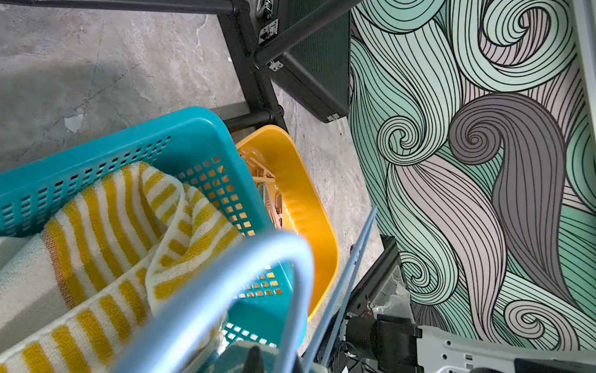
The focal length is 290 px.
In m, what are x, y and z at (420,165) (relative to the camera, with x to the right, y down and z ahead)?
(0.284, -0.046, 0.729)

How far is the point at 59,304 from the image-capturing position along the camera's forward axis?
196 mm

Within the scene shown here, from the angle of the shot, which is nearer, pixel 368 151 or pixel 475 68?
pixel 475 68

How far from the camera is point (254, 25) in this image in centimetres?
45.7

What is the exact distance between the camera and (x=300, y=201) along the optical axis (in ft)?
1.583

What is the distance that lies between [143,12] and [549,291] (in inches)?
34.67

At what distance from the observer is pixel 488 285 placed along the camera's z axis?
0.728 m

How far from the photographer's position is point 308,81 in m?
0.511

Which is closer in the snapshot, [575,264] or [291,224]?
[291,224]

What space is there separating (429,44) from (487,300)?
0.564 m

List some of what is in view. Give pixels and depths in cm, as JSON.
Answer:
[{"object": "yellow tub", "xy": [312, 210], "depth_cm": 48.0}, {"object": "yellow striped towel", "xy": [111, 248], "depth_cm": 23.5}]

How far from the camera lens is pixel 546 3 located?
0.537 metres

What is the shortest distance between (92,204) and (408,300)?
775 millimetres

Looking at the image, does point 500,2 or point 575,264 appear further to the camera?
point 575,264

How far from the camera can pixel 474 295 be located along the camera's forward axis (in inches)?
29.60

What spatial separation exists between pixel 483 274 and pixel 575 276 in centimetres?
15.1

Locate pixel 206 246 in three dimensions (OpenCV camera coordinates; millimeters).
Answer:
(-70, 43, 218)

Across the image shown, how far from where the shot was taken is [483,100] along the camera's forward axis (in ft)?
2.055
